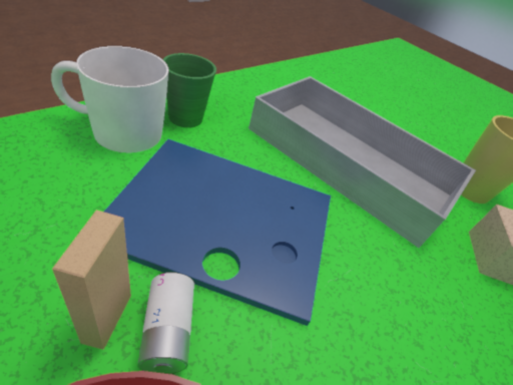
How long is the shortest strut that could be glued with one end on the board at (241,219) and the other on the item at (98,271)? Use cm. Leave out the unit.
2.9

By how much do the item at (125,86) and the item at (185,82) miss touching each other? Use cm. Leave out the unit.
0.5

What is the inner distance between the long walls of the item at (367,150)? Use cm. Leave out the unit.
12.3

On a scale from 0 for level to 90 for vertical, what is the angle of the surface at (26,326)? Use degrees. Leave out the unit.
0

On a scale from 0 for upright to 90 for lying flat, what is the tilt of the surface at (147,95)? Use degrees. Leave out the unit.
2

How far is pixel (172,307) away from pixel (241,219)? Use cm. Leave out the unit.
12.4

